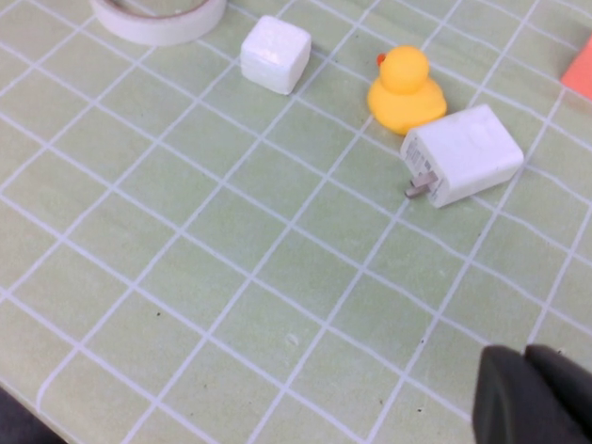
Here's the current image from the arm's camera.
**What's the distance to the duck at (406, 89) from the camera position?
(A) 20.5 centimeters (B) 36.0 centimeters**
(B)

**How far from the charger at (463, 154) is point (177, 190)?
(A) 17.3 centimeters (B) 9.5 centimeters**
(A)

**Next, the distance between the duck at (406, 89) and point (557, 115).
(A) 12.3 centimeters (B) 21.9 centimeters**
(A)

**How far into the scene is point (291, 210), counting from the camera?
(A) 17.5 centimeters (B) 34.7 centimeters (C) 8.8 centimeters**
(B)

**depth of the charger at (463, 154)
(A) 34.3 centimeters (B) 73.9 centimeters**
(A)

